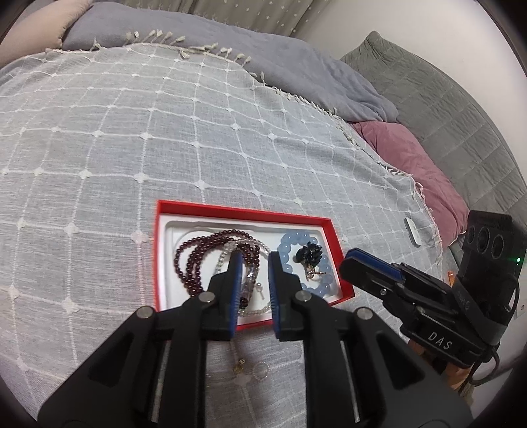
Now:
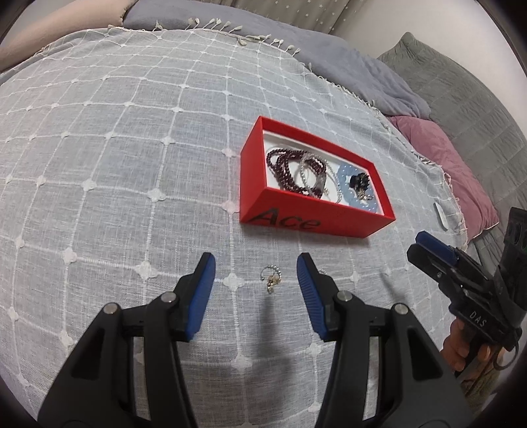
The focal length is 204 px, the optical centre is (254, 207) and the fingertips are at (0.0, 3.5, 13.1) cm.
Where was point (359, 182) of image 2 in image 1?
[309, 256]
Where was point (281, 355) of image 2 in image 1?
out of view
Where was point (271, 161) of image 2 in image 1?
[180, 262]
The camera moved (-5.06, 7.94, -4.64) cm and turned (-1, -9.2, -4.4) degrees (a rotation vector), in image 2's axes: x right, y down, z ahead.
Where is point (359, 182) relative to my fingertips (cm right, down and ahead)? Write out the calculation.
In image 1: (309, 256)
Lens distortion: too large to triangulate
Estimated depth ≈ 22.2 cm
Right of the camera ≈ 12.7 cm
Down from the camera ≈ -3.1 cm
Offset = (right, down, depth) - fingertips = (12.7, -3.1, 22.2) - (0.0, 3.5, 13.1) = (12.7, -6.6, 9.1) cm
Would the fingertips close on that exact spot? no
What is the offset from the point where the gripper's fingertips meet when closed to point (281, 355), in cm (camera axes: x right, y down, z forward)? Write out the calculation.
In image 1: out of view, so can't triangulate
Estimated depth ≈ 13.9 cm
Right of the camera ≈ 2.3 cm
Down from the camera ≈ 12.6 cm
Offset = (right, down, depth) - fingertips = (2.3, 12.6, 13.9) - (0.0, 3.5, 13.1) = (2.3, 9.1, 0.8) cm
Would the fingertips close on that exact spot? no
